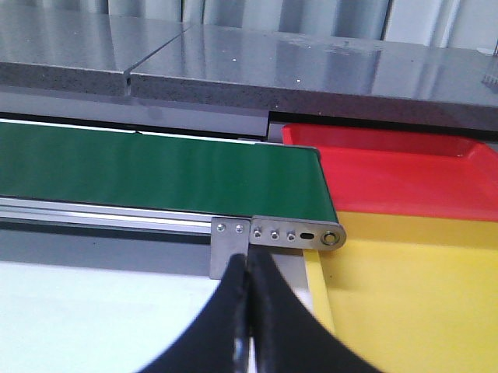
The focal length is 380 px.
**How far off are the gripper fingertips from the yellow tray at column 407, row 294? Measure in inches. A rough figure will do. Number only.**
11

